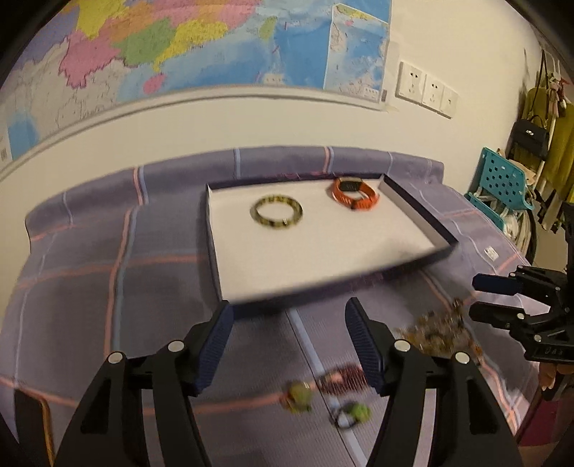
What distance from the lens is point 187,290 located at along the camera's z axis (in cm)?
18.6

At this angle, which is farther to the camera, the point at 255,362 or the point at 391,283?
the point at 391,283

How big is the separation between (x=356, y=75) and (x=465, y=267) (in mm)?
376

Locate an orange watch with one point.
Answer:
(355,194)

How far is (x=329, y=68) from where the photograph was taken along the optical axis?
0.281 metres

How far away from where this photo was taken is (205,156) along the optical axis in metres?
0.320

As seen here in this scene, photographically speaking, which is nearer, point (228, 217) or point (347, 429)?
point (347, 429)

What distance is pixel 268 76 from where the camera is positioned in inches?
10.61

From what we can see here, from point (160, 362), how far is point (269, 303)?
0.107 m

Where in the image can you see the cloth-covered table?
(90,269)

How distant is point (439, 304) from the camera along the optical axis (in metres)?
0.196

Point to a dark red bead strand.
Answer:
(344, 379)

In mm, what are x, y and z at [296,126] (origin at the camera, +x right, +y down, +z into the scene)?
(15, -216, 348)

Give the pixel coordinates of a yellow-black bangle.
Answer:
(276, 212)

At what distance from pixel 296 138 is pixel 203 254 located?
0.272m

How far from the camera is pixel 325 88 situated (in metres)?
0.310

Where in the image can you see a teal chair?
[502, 180]

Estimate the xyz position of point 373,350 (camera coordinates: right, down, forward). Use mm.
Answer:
(34, 40, 75)

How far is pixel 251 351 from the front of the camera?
0.507ft

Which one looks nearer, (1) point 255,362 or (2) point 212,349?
(2) point 212,349

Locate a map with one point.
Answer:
(197, 47)

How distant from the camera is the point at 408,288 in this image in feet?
0.691

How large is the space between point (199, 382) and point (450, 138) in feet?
2.509
